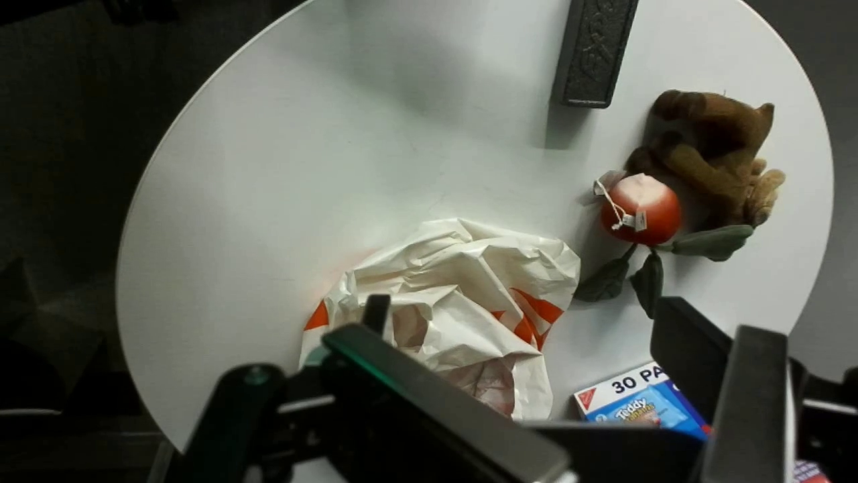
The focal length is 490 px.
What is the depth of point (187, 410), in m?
0.642
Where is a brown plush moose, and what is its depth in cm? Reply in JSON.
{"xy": [727, 144], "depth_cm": 51.7}
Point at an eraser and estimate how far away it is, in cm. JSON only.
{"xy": [596, 57], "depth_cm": 46.5}
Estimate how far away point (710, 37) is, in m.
0.500
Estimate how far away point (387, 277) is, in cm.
52.4
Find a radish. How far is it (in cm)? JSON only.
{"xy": [653, 213], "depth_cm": 50.2}
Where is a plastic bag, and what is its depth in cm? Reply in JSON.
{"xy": [469, 265], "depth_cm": 53.6}
